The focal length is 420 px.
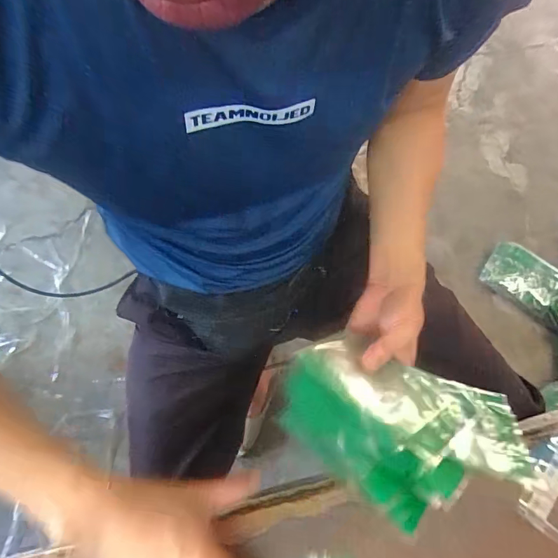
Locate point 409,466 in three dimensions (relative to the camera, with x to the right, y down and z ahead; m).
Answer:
(0.101, 0.144, 0.323)

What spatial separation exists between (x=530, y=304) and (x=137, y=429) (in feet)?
3.601

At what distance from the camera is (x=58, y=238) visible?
47.38 inches

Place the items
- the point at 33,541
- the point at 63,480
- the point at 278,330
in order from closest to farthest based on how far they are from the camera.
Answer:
the point at 63,480 < the point at 278,330 < the point at 33,541

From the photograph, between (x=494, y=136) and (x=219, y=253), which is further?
(x=494, y=136)

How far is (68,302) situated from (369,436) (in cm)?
104.1

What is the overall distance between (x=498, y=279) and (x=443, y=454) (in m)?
1.011

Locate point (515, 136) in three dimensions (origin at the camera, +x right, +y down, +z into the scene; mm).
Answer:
(756, -454, 1335)

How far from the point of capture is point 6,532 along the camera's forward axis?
101.6cm

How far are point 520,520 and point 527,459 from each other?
61mm

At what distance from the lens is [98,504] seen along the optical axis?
0.312 meters

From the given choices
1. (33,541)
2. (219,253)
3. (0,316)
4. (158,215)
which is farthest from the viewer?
(0,316)

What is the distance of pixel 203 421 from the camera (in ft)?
1.963

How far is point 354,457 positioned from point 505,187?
137.1cm

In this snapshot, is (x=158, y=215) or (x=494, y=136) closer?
(x=158, y=215)

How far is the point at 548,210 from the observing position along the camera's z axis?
1.343m

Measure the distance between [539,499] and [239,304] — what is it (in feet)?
1.226

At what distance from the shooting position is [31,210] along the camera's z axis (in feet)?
3.920

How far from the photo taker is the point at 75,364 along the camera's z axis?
1088mm

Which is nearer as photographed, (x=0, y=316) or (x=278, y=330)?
(x=278, y=330)

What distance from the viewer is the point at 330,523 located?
35.9cm

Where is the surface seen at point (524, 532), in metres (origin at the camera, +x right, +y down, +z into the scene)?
(0.215, 0.222, 0.366)

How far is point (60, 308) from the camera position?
114.0 centimetres
